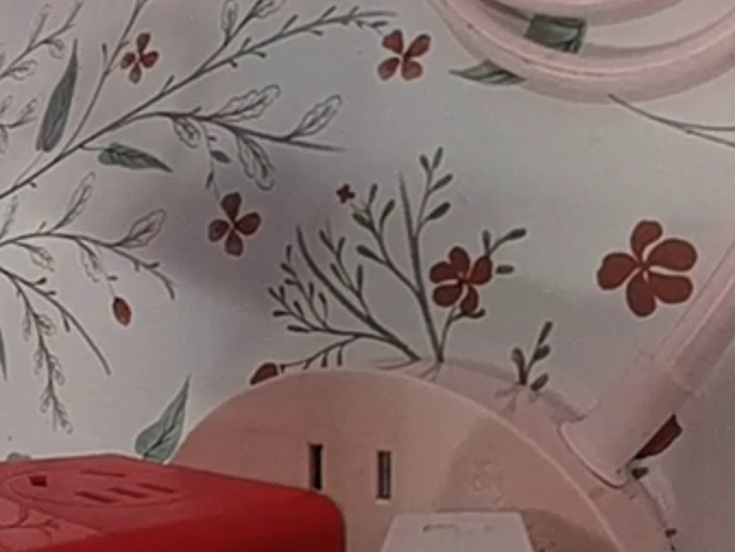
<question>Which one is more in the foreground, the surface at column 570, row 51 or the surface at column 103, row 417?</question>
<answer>The surface at column 570, row 51.</answer>
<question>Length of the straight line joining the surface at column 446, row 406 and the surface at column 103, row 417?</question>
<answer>Roughly 11.4 centimeters.</answer>
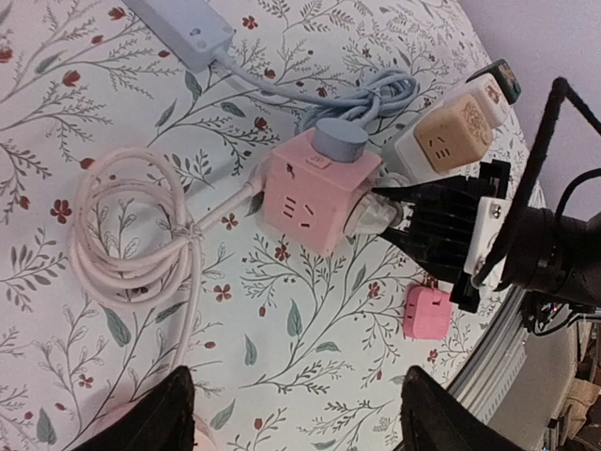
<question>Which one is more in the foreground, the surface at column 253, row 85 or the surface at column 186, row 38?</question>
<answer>The surface at column 186, row 38.</answer>
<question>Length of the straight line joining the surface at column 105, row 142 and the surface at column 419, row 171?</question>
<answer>Roughly 28.2 centimeters.</answer>
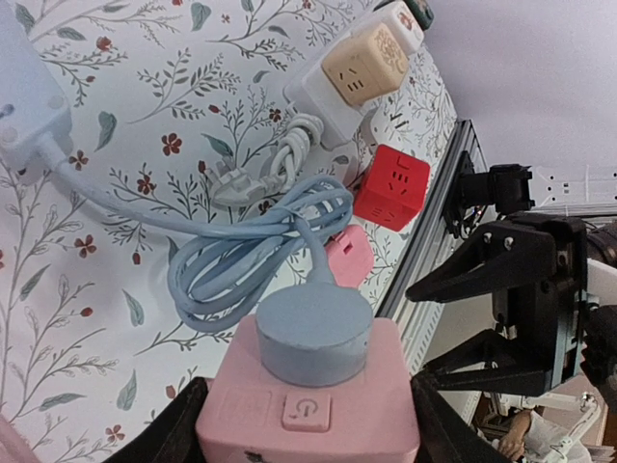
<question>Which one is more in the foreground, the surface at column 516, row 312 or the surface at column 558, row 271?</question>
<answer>The surface at column 558, row 271.</answer>
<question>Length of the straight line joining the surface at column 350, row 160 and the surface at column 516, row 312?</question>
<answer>Roughly 23.4 centimeters.</answer>
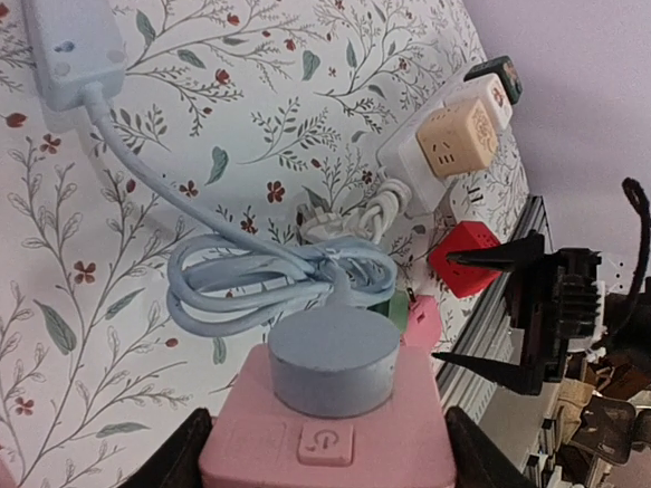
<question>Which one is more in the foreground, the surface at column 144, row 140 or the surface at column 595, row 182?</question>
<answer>The surface at column 144, row 140.</answer>
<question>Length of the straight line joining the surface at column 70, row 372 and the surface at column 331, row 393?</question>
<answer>Roughly 17.5 centimeters.</answer>
